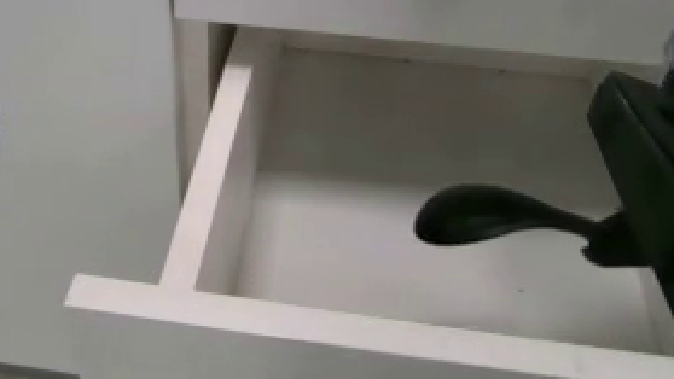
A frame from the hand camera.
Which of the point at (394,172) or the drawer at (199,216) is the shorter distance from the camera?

the drawer at (199,216)

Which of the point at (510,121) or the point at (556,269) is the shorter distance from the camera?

the point at (556,269)

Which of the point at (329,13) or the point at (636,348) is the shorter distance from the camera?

the point at (329,13)

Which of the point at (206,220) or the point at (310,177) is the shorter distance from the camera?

the point at (206,220)

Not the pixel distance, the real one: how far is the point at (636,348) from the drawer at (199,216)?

0.312 metres

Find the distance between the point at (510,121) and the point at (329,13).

0.277 metres

